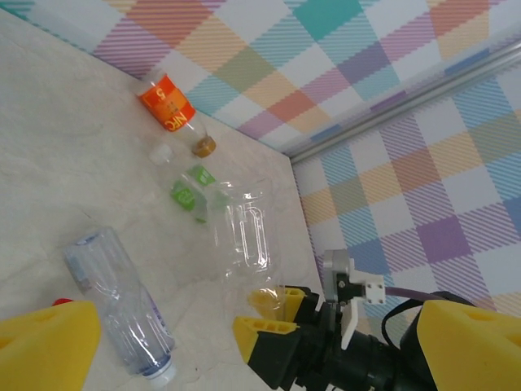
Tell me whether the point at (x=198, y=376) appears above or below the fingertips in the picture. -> below
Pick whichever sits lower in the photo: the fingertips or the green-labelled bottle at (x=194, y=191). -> the fingertips
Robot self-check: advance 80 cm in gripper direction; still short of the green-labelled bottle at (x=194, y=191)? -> no
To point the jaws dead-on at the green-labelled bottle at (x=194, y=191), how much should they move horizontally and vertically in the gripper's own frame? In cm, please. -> 9.1 cm left and 13.2 cm down
